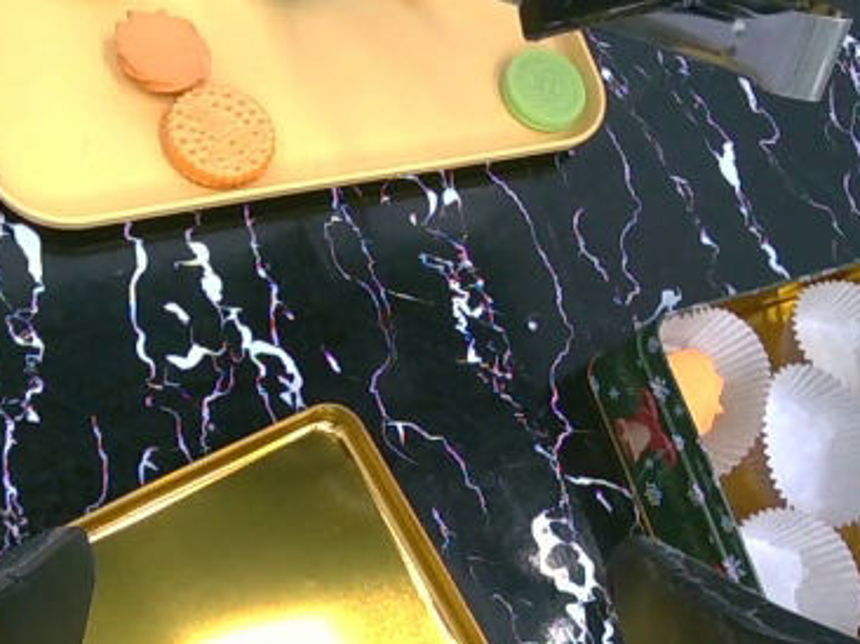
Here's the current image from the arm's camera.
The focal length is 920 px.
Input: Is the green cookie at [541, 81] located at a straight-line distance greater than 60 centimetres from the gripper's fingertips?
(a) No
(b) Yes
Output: (a)
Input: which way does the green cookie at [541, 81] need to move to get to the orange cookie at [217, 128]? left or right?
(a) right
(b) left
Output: (b)
